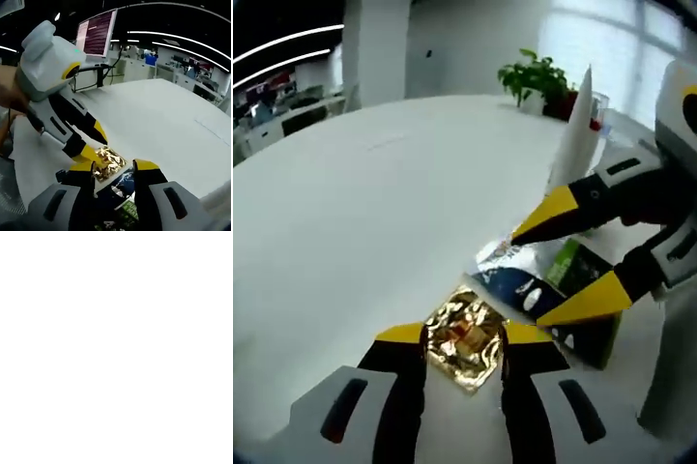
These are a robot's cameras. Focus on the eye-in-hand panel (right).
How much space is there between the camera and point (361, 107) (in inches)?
80.60

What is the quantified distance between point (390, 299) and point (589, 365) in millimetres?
175

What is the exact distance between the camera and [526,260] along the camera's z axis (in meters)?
0.193

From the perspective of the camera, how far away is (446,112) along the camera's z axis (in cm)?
67.0

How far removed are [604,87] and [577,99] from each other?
2.374m

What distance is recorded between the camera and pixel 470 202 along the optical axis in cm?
25.9

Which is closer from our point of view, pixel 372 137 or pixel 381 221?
pixel 381 221

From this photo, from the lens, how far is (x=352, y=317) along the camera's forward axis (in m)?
0.138

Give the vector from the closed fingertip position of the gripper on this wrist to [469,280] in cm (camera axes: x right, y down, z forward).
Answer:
(0.7, -0.7, 5.2)

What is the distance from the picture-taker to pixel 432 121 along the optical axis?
55.8 cm

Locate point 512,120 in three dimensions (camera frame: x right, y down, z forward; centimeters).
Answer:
(17.6, -40.9, 66.0)

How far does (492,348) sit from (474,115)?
0.730m

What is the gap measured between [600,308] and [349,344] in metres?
0.166

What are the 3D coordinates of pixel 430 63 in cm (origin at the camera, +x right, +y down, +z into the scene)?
(-53.8, -266.8, 240.2)

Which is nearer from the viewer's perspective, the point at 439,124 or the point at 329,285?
the point at 329,285

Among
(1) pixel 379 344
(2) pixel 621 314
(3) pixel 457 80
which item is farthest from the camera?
(3) pixel 457 80

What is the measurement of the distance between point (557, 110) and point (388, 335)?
1176mm

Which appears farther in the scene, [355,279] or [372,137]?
[372,137]

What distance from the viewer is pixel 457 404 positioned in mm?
101

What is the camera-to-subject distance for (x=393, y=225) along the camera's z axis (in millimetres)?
219

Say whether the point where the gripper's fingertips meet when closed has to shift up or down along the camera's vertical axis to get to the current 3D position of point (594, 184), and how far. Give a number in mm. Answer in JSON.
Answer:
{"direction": "up", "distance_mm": 79}

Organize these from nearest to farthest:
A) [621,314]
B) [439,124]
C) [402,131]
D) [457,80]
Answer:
[621,314] < [402,131] < [439,124] < [457,80]

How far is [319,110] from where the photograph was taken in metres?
1.884

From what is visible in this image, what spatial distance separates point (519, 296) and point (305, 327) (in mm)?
190

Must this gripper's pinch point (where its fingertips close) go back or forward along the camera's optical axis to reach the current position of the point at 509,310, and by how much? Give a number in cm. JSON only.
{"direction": "forward", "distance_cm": 3.2}

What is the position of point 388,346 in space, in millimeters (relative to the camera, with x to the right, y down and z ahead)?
(-32, 49, 73)

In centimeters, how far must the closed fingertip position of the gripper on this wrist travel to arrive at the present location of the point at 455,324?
3.0
